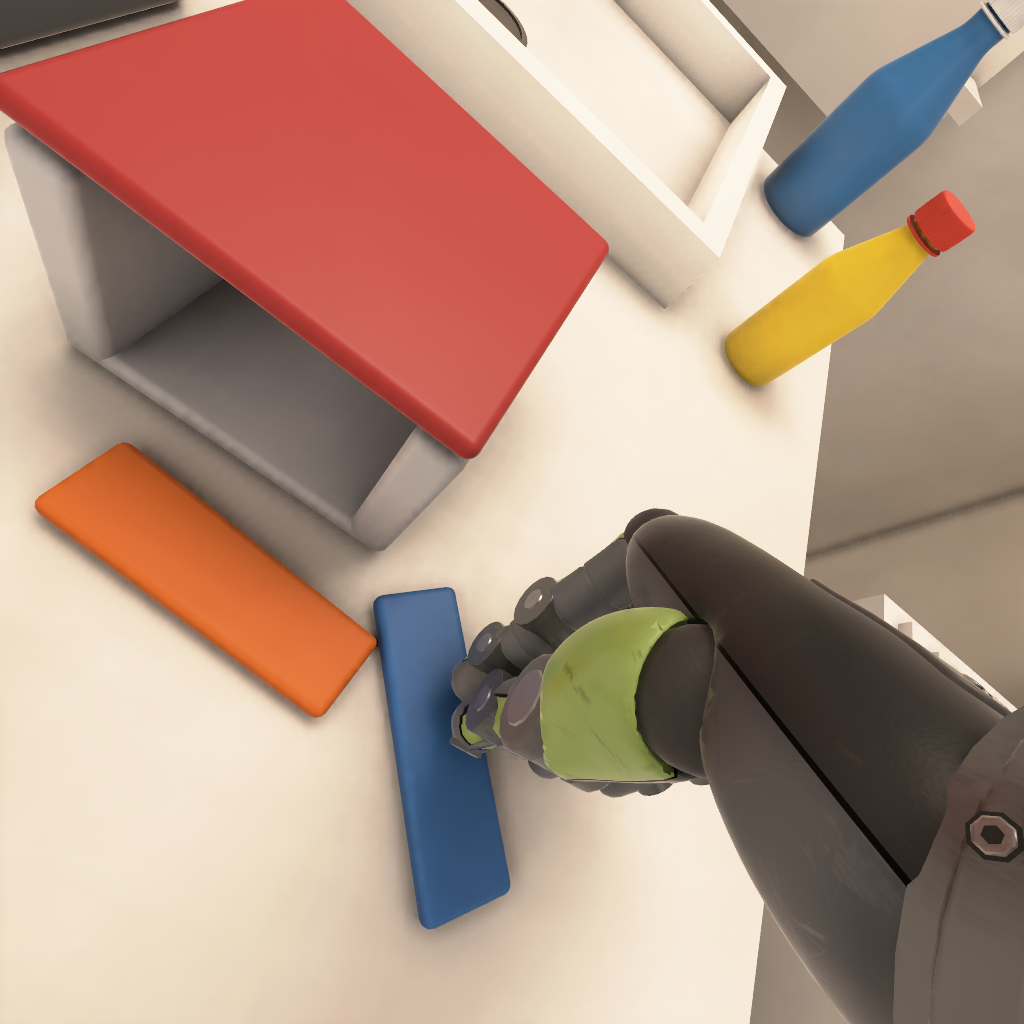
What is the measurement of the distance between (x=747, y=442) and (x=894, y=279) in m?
0.11

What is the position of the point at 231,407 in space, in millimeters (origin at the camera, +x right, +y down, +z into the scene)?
(-94, -35, 179)

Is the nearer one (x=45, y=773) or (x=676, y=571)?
(x=676, y=571)

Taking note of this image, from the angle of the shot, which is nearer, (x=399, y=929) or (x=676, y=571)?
(x=676, y=571)

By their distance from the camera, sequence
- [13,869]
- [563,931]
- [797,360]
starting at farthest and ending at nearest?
[797,360] > [563,931] > [13,869]

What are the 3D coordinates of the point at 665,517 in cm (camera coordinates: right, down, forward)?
(3.7, 0.1, 13.0)

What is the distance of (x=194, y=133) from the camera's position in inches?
4.69

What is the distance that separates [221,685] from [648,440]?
0.23 metres

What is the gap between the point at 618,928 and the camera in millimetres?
188

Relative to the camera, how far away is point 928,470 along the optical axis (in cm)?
126.6

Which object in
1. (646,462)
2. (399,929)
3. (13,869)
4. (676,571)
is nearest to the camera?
(676,571)

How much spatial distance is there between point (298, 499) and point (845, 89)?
0.87 metres

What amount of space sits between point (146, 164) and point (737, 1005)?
31.5 cm

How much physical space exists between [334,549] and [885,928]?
170 mm

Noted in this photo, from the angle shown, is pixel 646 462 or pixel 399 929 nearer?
pixel 399 929

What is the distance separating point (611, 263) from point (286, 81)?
23.4 cm

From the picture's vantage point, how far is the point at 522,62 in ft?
0.92

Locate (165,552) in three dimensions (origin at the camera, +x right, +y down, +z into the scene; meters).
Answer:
(-0.101, 0.012, 0.155)

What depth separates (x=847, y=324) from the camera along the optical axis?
308 mm

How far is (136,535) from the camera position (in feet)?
0.50

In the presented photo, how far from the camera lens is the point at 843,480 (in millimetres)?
1382

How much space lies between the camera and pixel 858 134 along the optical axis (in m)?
0.42

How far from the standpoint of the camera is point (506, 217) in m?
0.16
